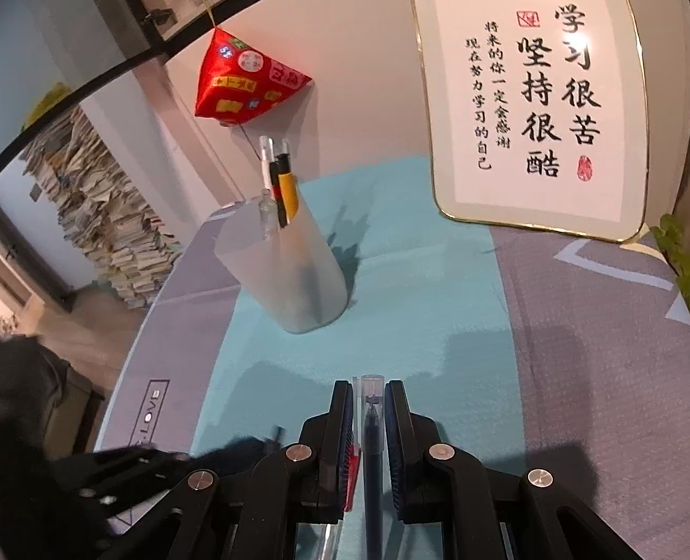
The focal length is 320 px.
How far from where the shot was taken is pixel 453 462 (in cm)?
6.8

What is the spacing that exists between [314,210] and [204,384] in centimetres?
23.5

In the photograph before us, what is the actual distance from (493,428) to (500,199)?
0.609 feet

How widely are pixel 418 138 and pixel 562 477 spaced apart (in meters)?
0.587

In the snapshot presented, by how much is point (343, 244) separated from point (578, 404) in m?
0.249

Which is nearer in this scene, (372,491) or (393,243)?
(372,491)

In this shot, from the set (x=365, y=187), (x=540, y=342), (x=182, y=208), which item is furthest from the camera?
(x=182, y=208)

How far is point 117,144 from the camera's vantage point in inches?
23.85

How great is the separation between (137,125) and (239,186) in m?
0.307

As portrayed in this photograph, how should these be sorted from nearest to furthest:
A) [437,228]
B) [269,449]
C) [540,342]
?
[540,342] → [269,449] → [437,228]

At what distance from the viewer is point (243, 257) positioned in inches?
7.94

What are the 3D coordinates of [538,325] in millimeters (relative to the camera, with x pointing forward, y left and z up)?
(187, -130, -29)

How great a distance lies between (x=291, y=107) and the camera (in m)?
0.564

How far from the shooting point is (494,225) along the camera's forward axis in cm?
26.2

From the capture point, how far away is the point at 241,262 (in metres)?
0.206

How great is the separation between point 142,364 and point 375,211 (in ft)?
1.066

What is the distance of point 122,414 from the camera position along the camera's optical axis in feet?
0.926

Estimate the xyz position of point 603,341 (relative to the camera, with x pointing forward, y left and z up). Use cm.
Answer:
(15.9, -16.8, -3.7)

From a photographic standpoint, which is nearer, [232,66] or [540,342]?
[540,342]

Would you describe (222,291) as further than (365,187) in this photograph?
No

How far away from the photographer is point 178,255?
106.2cm

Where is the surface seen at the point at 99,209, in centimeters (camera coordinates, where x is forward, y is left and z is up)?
(96.3, 95.3, 29.3)

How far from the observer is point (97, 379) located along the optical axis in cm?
130.5
